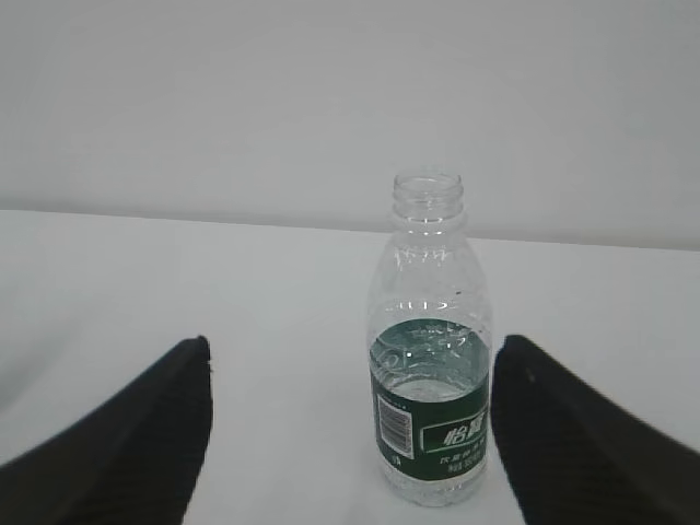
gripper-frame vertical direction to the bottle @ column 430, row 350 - Down.
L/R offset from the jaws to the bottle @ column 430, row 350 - Right 3.9 centimetres.
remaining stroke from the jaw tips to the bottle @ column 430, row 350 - 9.9 centimetres.
